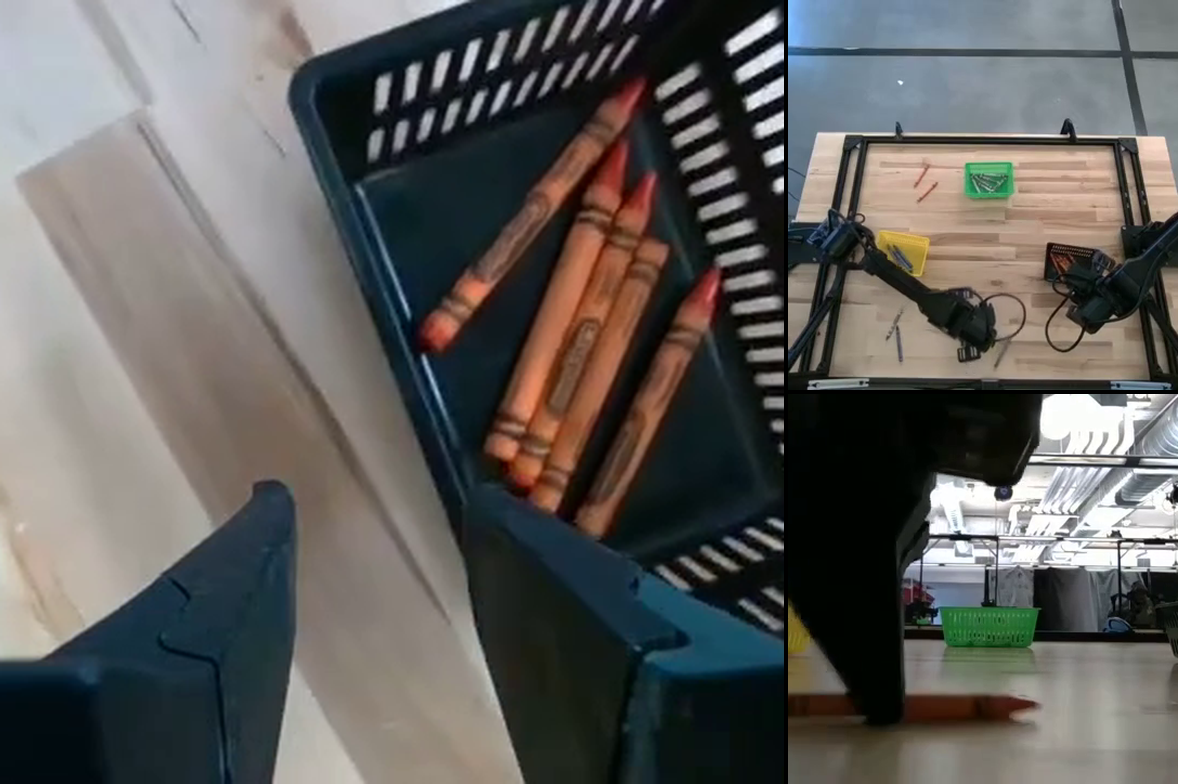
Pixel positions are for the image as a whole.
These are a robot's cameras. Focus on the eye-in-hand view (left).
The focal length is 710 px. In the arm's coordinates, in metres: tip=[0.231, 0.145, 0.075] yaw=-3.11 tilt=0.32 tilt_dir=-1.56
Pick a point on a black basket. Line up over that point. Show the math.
Black basket: at (377, 88)
Where the gripper would land: (361, 446)
Gap right in the picture ≈ 0.001 m
Gap up in the picture ≈ 0.081 m
Picture right, in the arm's axes = (cos(yaw), sin(yaw)) = (cos(-3.11), sin(-3.11)) = (-1.000, -0.032)
Picture up, in the arm's axes = (-sin(yaw), cos(yaw)) = (0.032, -1.000)
Move = gap right * picture right + gap up * picture up = 0.001 * (-1.000, -0.032) + 0.081 * (0.032, -1.000) = (0.002, -0.081) m
New position = tip + move = (0.231, 0.145) + (0.002, -0.081) = (0.233, 0.064) m
Distance to move = sqrt(0.002^2 + (-0.081)^2) = 0.081 m
Lined up before moving (within 0.02 m)? 0.081 >= 0.02, so no
